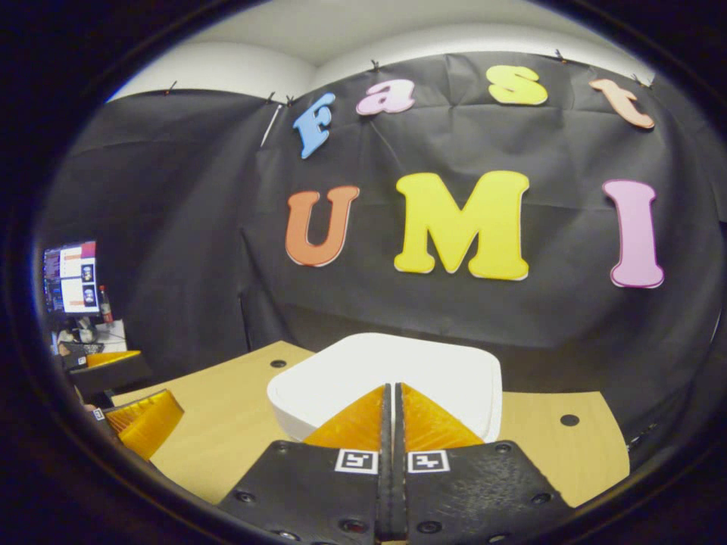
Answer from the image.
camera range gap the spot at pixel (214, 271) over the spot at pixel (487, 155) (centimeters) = 44.6
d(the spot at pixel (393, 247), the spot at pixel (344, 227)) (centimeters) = 18.7
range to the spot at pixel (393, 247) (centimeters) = 65.6
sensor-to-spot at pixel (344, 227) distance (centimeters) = 74.1
